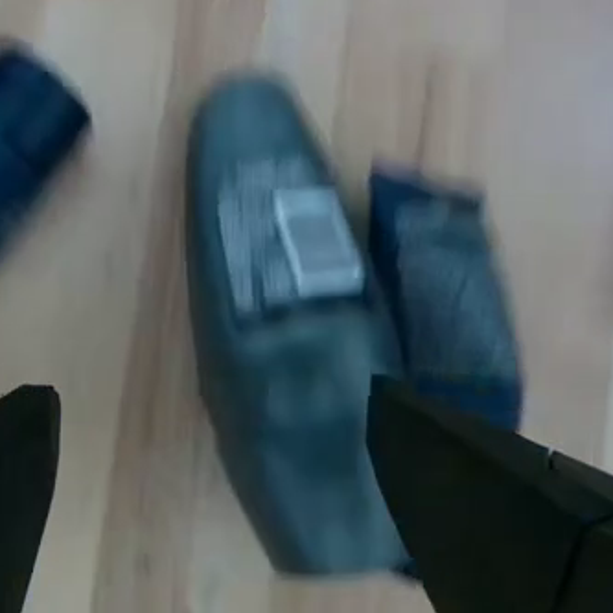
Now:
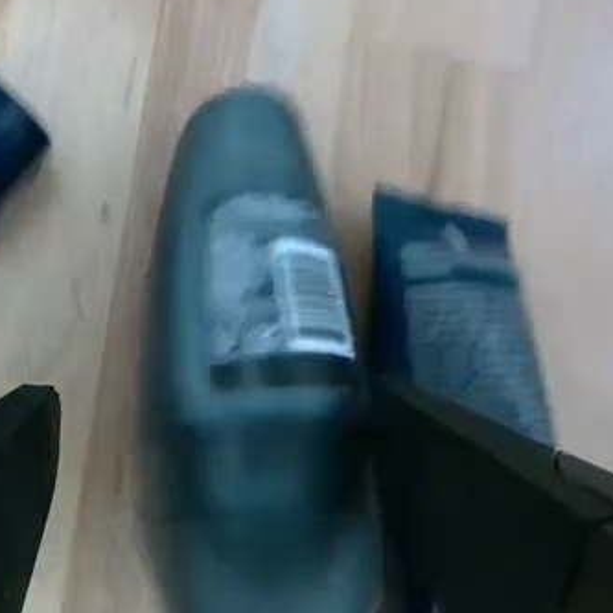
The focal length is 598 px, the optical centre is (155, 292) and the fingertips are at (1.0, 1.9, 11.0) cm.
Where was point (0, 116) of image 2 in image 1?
[51, 101]
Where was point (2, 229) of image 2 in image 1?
[48, 198]
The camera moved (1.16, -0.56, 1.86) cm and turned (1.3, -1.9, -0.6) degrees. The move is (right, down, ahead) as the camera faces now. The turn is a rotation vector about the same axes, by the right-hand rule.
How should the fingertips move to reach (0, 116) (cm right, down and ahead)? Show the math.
Same point in image 1: (51, 101)
Lens distortion: small
With the camera's turn undone = (51, 101) rotated by (-1.3, 1.9, 0.6) degrees = (74, 116)
Shift in x = 74 - 0 = 74 px
Pixels from centre = 74 - 155 = -81 px
Depth = (focal length · move right - pixels from centre · move ahead) / shift = (598 · 1.16 - (-81) · 1.86) / 74 = (693.68 - (-150.66)) / 74 = 844.34 / 74 = 11.4 cm
Right of the camera = (x - centre x) · depth / focal length = (0 - 155) · 11.4 / 598 = -3.0 cm
Down from the camera = (y - centre y) · depth / focal length = (116 - 292) · 11.4 / 598 = -3.4 cm
Offset = (right, down, depth) - fingertips = (-3.0, -3.4, 11.4) - (1.0, 1.9, 11.0) = (-4.0, -5.3, 0.4) cm
Between the fingers? no
